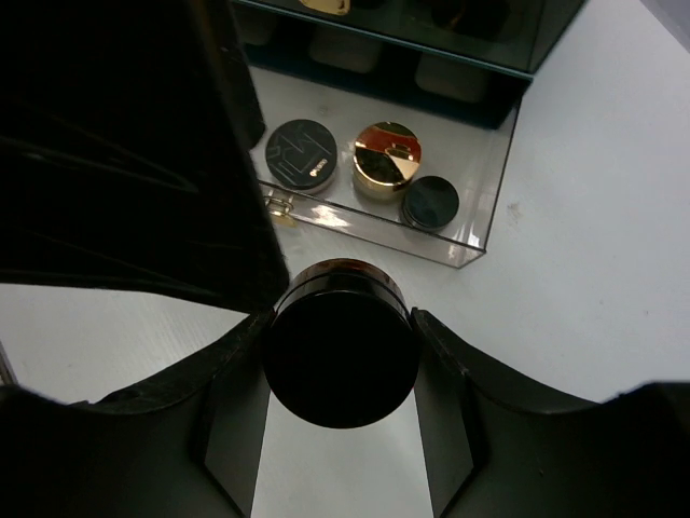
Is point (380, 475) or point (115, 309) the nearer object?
point (380, 475)

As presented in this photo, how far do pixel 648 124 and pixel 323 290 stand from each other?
17.29 inches

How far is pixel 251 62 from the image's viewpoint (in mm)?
414

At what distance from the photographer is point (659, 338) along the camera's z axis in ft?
1.171

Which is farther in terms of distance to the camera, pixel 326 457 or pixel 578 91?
pixel 578 91

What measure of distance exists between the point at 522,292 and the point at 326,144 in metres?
0.212

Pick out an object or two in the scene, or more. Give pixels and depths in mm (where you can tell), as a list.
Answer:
- smaller black compact [431,202]: 347 mm
- gold-lidded jar [385,160]: 340 mm
- black lid [340,363]: 121 mm
- open clear drawer [380,233]

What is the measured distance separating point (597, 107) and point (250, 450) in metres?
0.452

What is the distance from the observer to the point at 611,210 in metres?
0.384

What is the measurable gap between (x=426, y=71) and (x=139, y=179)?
1.295 ft

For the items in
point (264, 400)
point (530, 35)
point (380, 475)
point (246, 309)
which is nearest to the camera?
point (246, 309)

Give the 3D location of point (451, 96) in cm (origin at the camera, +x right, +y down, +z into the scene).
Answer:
(10.5, -15.4, 40.4)

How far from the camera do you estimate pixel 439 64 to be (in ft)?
1.345

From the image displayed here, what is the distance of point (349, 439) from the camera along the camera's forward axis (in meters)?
0.337

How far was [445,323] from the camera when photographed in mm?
360

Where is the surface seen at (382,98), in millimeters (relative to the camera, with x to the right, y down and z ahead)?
(39, -152, 406)

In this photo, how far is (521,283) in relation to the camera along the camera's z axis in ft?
1.207

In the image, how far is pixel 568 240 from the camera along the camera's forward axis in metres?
0.377
